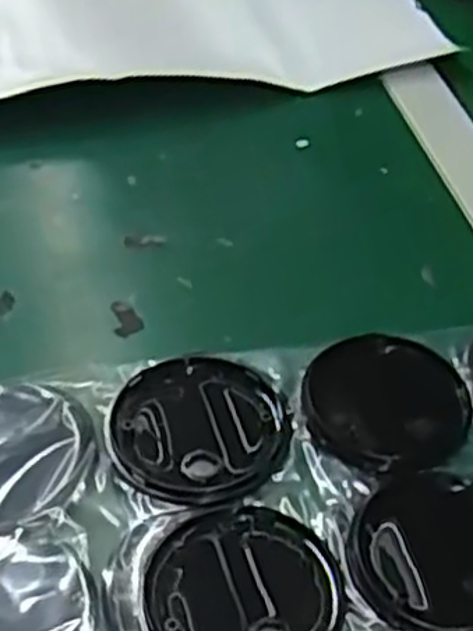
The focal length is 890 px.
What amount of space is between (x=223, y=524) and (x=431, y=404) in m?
0.12

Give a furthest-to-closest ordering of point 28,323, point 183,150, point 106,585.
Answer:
point 183,150
point 28,323
point 106,585

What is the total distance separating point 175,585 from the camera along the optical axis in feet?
1.11

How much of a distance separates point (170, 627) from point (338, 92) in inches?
16.14

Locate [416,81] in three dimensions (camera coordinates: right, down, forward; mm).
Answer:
(125, -159, 632)

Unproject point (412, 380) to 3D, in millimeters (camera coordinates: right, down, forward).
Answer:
(82, 30, 413)

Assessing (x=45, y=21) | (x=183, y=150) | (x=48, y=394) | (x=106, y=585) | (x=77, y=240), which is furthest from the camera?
(x=45, y=21)

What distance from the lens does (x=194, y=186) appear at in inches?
21.07

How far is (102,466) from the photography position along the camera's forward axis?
376 millimetres

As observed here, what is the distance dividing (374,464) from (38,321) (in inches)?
7.21

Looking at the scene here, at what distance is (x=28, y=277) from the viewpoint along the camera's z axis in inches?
18.85

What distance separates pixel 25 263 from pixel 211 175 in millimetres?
124

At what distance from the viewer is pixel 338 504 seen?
0.37m

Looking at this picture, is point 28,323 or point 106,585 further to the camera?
point 28,323

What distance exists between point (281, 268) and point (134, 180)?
10.4cm

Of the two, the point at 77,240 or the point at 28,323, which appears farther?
the point at 77,240

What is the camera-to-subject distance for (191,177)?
1.774 feet

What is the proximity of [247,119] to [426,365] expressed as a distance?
0.24 metres

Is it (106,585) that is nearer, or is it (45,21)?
(106,585)

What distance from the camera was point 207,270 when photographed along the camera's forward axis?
48.8 cm

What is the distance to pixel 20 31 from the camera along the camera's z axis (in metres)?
0.67

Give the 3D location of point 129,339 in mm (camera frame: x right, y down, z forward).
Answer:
(-53, 13, 452)

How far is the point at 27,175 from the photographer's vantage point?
55.5 cm
